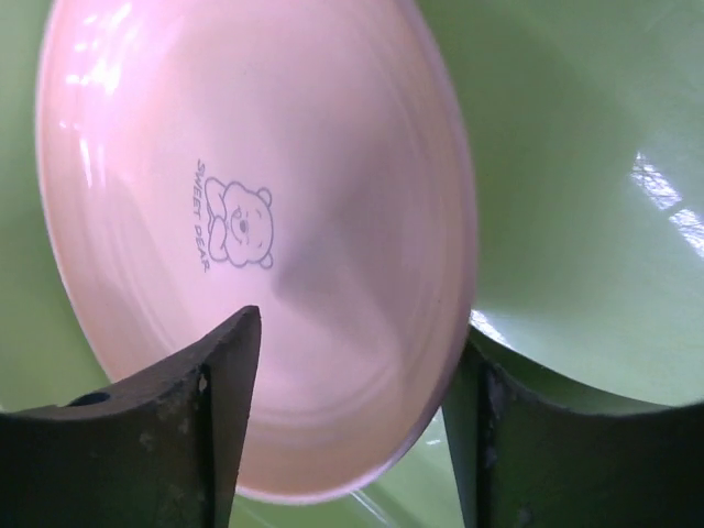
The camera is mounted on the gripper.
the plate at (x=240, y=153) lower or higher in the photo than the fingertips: Higher.
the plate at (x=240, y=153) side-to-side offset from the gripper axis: 0.034 meters to the left.
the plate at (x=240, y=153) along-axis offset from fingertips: 0.039 meters.
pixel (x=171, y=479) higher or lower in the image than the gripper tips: Lower.
